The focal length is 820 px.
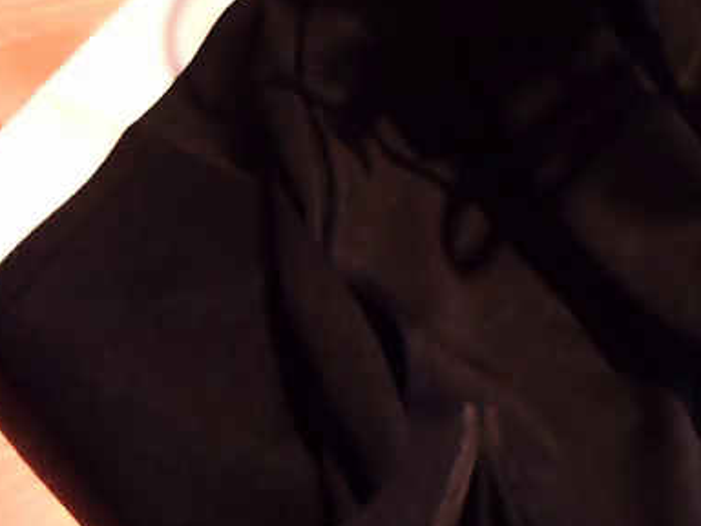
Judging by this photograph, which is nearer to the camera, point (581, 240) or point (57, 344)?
point (57, 344)

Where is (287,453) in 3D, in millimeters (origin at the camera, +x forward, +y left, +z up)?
(211, 15, -48)

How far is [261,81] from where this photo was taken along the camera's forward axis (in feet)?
0.808

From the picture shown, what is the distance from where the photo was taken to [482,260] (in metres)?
0.257

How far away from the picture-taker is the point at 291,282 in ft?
0.733

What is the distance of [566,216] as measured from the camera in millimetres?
268

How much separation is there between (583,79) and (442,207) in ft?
0.215

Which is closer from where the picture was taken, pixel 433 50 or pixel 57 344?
pixel 57 344

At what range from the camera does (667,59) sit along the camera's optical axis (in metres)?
0.280

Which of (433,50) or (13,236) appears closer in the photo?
(13,236)

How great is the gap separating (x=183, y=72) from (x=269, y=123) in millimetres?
31

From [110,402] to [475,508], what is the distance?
0.363ft

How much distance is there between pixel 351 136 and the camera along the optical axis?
25.2cm

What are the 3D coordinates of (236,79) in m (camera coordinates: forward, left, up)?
(0.251, 0.033, 0.054)

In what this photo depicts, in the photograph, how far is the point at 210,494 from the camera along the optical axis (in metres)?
0.202

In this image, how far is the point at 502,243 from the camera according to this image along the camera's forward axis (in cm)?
26.3

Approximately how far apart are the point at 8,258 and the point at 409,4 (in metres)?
0.148

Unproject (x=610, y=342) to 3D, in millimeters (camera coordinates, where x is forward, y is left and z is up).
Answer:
(267, -86, -27)

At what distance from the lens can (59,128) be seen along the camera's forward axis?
0.757ft

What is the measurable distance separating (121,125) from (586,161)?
0.144m

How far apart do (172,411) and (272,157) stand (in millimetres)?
77
